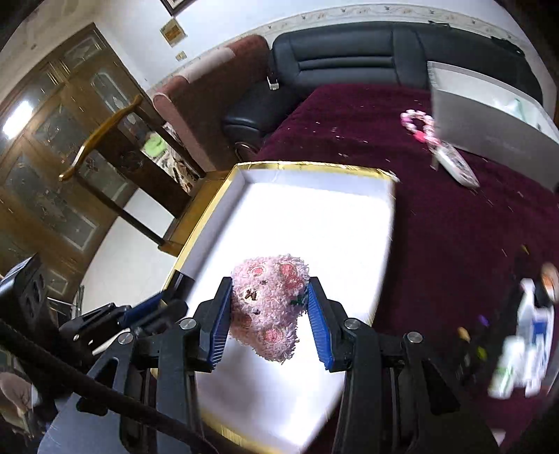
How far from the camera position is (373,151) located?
0.294 m

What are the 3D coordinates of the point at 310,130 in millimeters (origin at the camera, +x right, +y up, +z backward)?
(81, 190, -378)

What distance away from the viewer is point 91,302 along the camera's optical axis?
1741 mm

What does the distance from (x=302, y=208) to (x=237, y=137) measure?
1103 millimetres

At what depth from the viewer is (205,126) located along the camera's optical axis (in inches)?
44.67

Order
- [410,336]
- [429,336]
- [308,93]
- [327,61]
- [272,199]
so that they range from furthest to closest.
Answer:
[308,93] → [327,61] → [272,199] → [429,336] → [410,336]

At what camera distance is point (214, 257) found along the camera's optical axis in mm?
299

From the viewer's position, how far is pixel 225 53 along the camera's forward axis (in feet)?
3.317

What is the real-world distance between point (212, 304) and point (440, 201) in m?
0.281

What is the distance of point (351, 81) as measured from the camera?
3.126 feet

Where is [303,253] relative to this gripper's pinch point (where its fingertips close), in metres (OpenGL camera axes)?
(0.040, 0.009, -0.122)

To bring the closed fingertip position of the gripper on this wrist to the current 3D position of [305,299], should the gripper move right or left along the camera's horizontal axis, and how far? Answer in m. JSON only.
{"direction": "right", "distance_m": 0.020}

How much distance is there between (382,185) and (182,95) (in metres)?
1.143

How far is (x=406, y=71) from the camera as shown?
73.5cm

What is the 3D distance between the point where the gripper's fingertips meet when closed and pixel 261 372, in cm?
13.1

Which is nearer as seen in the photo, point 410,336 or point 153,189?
point 410,336

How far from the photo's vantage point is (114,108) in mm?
2012

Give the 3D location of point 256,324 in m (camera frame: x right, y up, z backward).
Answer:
(-0.006, -0.049, -0.105)

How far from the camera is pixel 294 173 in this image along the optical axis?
28.9cm

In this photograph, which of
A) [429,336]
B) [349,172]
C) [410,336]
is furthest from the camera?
[349,172]

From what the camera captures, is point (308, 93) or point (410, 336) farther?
point (308, 93)

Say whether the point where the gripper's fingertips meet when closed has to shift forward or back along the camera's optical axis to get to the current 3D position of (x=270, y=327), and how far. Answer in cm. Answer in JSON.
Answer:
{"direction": "back", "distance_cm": 2.5}

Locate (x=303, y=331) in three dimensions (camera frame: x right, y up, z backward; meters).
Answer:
(0.036, -0.104, -0.203)

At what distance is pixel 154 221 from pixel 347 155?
6.628 feet

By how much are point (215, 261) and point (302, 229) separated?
0.128 meters

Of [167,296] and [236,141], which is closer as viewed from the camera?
[167,296]

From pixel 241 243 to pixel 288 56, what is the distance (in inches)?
55.02
